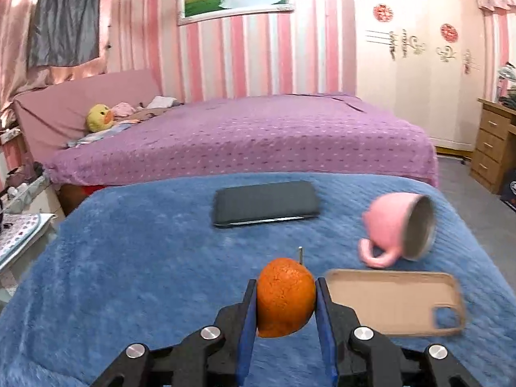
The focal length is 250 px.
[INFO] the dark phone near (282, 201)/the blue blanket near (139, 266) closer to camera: The blue blanket
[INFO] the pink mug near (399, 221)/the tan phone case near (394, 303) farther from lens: The pink mug
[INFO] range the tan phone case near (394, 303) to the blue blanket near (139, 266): 0.300 meters
